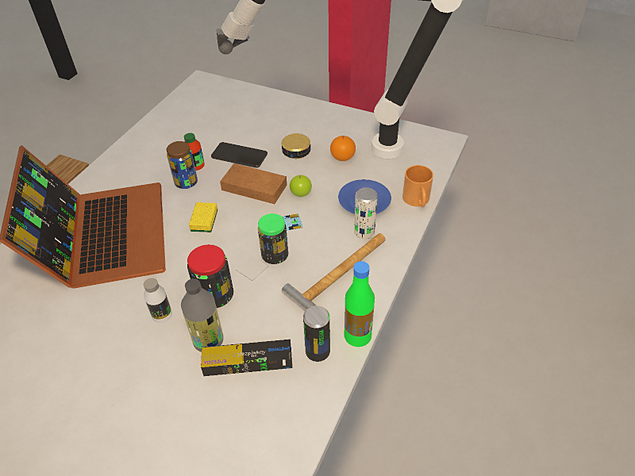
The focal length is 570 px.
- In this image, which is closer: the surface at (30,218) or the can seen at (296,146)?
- The surface at (30,218), it seems.
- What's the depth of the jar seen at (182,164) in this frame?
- The depth is 1.53 m.
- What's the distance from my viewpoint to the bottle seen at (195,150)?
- Its depth is about 1.61 m.
